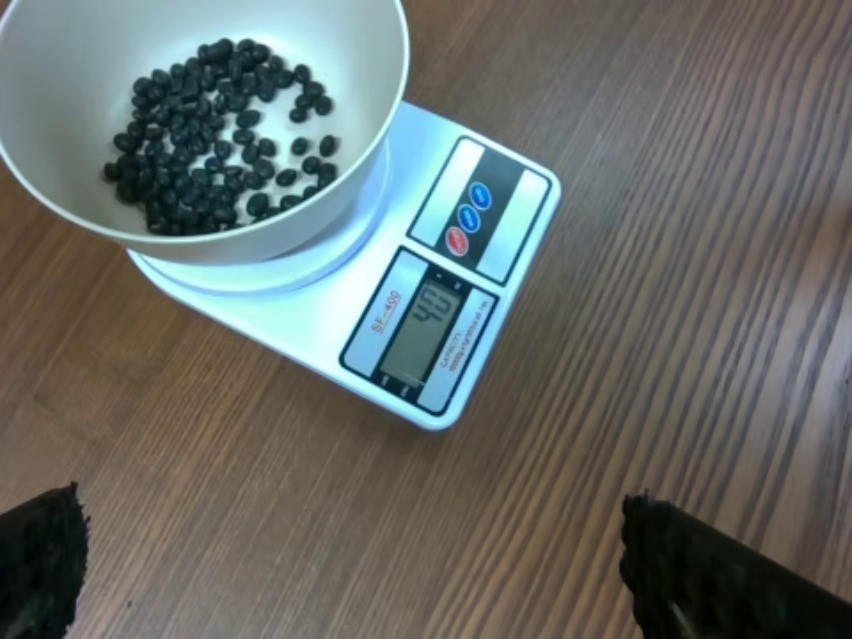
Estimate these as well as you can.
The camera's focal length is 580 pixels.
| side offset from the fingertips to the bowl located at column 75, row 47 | 132 millimetres left |
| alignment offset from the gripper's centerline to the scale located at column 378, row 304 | 6 millimetres right; 43 millimetres down |
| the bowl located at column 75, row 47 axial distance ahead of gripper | 217 millimetres |
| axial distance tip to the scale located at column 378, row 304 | 183 millimetres |
